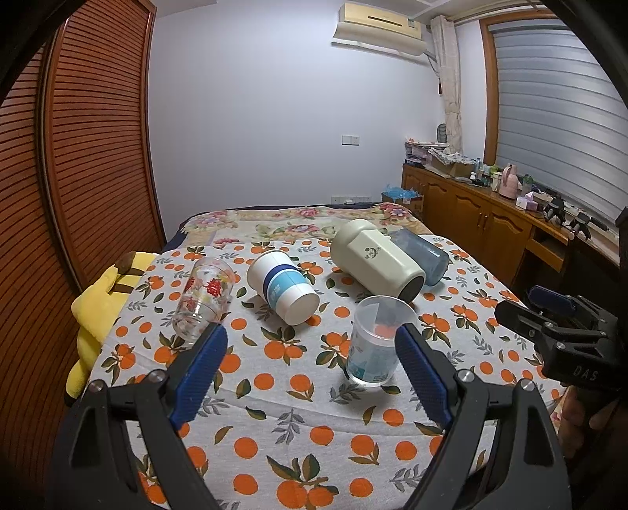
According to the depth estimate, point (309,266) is 42 centimetres from the camera.
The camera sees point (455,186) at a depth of 154 centimetres.
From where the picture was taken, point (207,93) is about 158 centimetres away.
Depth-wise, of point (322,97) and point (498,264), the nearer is point (498,264).
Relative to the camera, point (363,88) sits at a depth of 179 centimetres.
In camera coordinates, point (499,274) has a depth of 121 centimetres.
